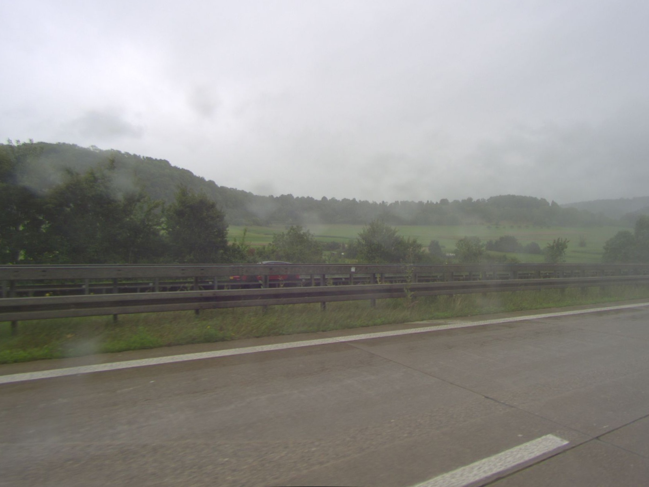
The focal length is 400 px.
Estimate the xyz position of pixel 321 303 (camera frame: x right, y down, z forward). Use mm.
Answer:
(-60, 1209, 8380)

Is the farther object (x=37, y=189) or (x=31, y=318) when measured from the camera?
(x=37, y=189)

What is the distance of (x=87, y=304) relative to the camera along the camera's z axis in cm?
595

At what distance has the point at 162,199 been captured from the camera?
2912 centimetres

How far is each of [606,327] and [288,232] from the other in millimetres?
61327

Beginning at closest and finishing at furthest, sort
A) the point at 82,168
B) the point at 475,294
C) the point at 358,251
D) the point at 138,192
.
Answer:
the point at 475,294 → the point at 82,168 → the point at 138,192 → the point at 358,251

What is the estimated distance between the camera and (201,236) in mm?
31266

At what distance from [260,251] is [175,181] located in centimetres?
902

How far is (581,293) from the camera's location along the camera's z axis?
12970mm

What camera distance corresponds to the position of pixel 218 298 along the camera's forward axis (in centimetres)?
702

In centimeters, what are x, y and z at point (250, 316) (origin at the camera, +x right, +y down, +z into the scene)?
(-132, 124, 703)

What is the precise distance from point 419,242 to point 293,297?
36397 mm

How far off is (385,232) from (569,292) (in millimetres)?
28498

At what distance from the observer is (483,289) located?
11.3 metres

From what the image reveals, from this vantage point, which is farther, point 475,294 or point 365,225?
point 365,225

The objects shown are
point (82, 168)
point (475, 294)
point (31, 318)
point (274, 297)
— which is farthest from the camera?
point (82, 168)

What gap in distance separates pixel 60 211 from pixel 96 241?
2.87 m

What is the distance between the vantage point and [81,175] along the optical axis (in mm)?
26521

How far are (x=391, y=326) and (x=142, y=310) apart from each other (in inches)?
192

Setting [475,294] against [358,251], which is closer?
[475,294]

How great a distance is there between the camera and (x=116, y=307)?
618cm

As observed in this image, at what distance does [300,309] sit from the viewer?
813 centimetres

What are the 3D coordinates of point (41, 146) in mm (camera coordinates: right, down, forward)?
(-19277, -6333, 26859)
